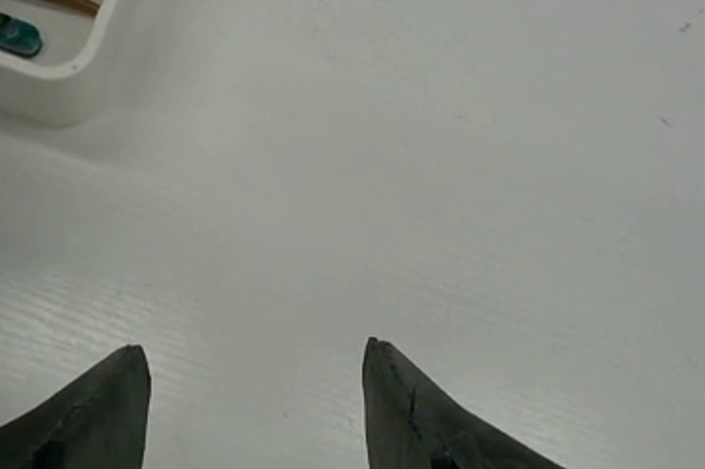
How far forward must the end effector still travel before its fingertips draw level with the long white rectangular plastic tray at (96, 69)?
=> Approx. 13.6cm
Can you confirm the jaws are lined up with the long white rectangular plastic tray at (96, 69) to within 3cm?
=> No
